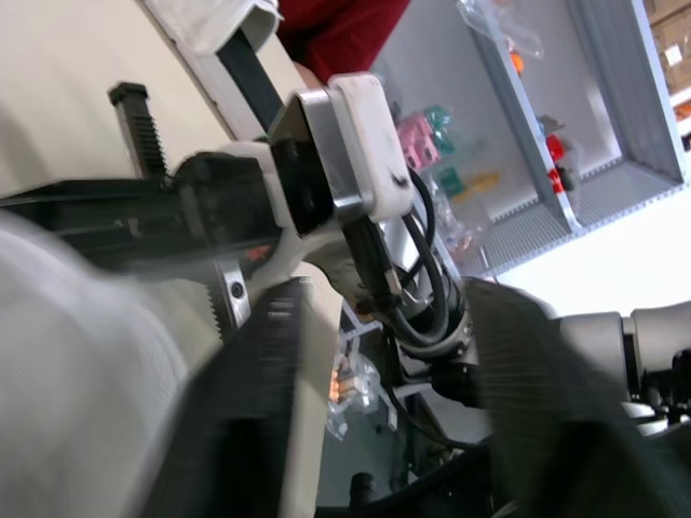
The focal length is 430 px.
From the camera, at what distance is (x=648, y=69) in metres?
1.160

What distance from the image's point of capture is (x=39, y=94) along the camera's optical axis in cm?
18.5

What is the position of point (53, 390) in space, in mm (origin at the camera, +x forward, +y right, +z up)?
(113, -78, -35)

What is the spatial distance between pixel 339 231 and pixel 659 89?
1409 mm

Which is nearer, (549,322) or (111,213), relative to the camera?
(549,322)

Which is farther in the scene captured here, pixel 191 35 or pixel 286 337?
pixel 191 35

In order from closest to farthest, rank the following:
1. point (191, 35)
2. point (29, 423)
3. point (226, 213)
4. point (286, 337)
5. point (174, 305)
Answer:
point (286, 337) → point (29, 423) → point (226, 213) → point (174, 305) → point (191, 35)

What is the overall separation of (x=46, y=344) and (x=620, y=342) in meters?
0.341

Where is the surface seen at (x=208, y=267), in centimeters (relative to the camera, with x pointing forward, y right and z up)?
(15.1, -4.9, -0.3)

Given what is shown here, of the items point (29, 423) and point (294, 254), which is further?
point (294, 254)

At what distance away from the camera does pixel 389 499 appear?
0.517 m

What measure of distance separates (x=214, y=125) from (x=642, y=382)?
362mm

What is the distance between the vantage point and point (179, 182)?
148 millimetres

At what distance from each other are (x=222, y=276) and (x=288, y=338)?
3.31 inches

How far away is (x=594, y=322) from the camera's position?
1.050 feet

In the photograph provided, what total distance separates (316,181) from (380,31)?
78.3 centimetres

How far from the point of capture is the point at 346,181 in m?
0.130

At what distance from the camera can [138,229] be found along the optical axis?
0.134 meters

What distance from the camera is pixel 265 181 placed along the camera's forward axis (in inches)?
6.36

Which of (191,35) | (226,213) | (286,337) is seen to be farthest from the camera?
(191,35)

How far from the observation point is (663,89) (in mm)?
1164

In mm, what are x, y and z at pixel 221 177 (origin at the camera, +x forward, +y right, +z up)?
(150, -44, 29)

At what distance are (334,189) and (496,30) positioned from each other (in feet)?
4.091
